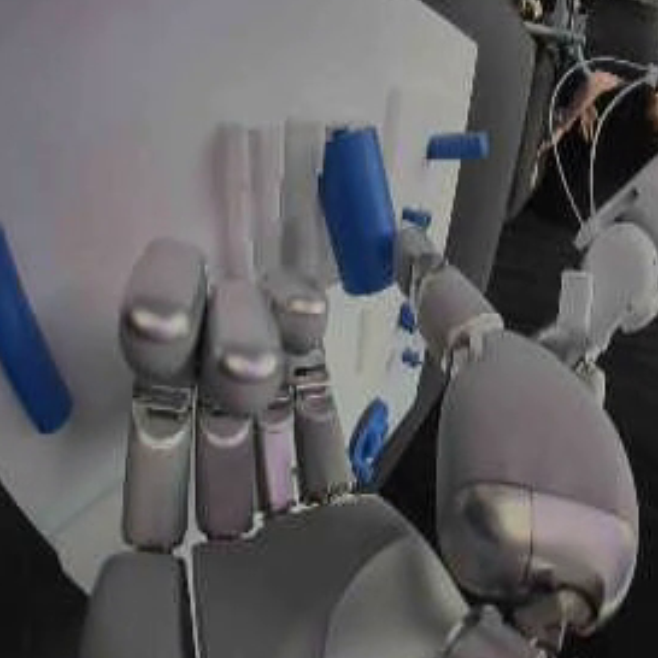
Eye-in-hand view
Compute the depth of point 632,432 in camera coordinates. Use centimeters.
97.3 centimeters
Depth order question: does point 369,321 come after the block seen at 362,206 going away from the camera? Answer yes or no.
yes
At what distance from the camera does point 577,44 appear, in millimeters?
714 millimeters
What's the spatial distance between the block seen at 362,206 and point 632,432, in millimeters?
1571 millimeters
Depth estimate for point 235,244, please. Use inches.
5.1 inches
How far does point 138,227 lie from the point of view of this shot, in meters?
0.098 meters
